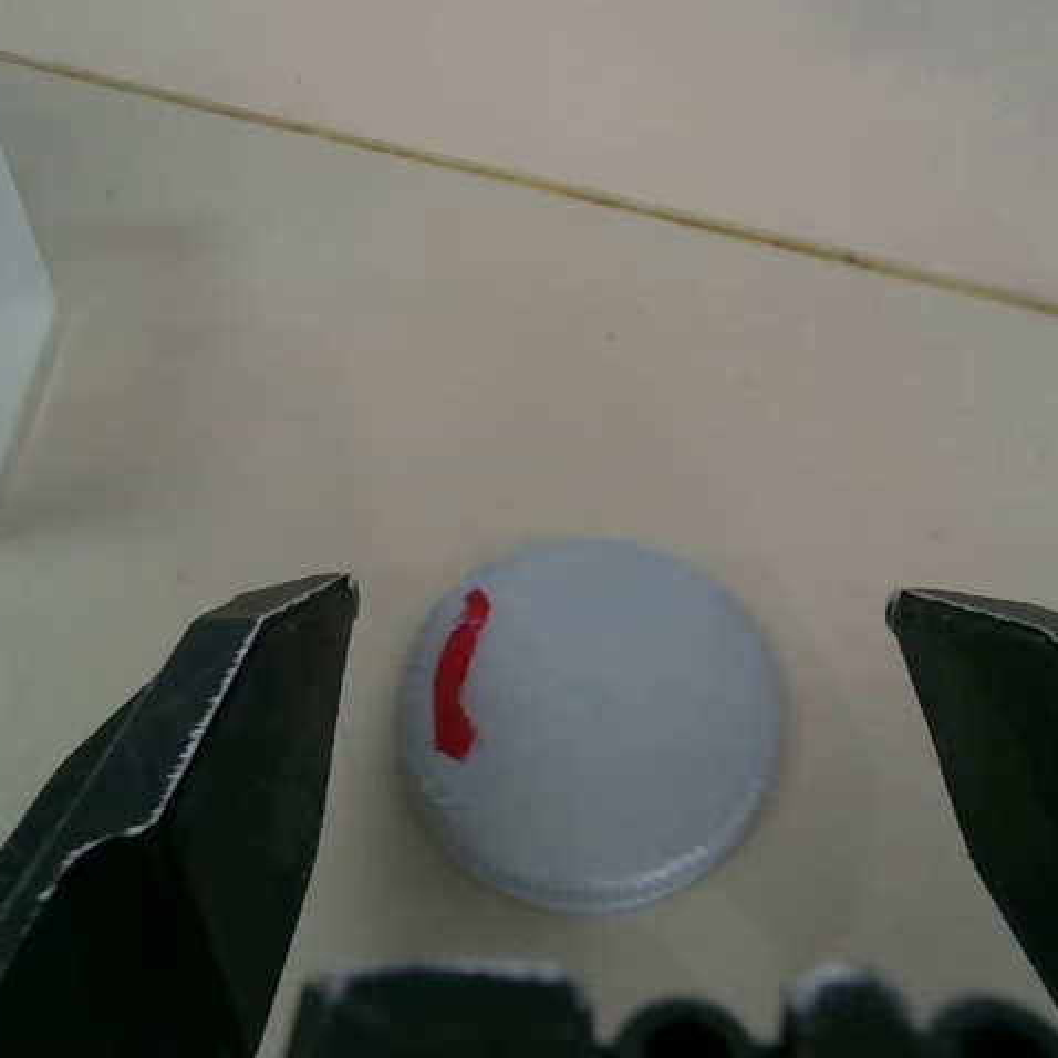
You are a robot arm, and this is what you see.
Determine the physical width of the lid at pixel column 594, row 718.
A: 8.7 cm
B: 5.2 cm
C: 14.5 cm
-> B
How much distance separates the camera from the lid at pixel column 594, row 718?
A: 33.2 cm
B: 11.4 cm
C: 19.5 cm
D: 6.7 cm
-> B
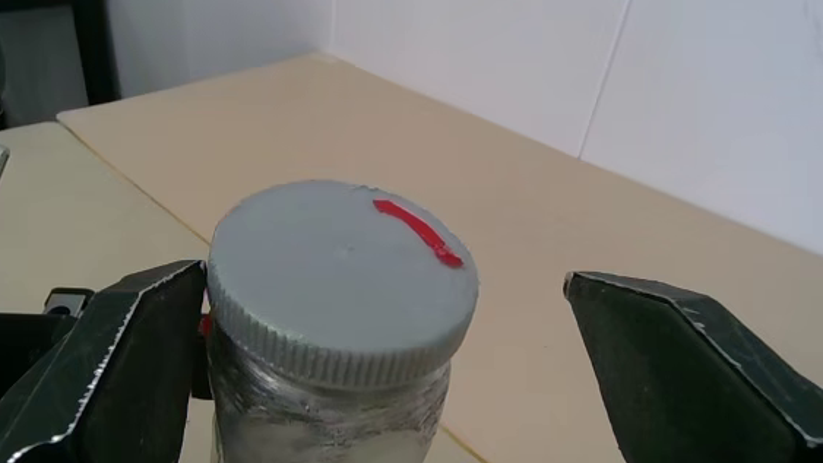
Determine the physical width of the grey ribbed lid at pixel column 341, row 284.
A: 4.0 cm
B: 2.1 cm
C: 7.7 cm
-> A
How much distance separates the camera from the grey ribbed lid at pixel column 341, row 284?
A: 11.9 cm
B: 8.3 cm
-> B
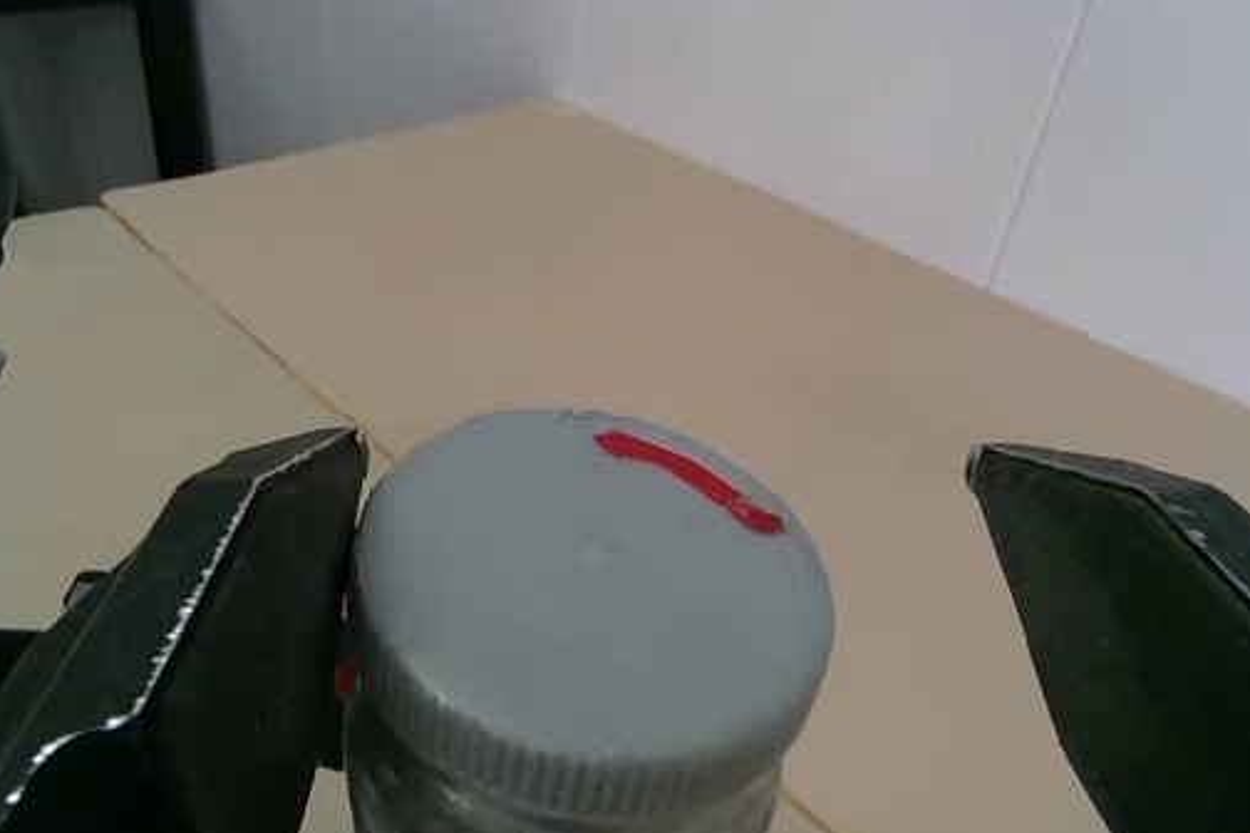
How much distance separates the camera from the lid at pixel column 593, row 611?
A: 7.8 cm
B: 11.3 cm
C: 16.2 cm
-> A
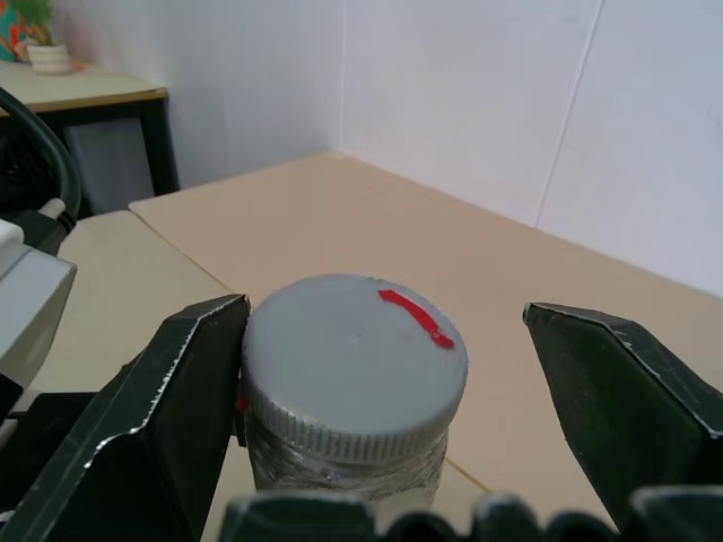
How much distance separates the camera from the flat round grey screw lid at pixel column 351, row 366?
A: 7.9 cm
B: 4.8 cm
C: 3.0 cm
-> A
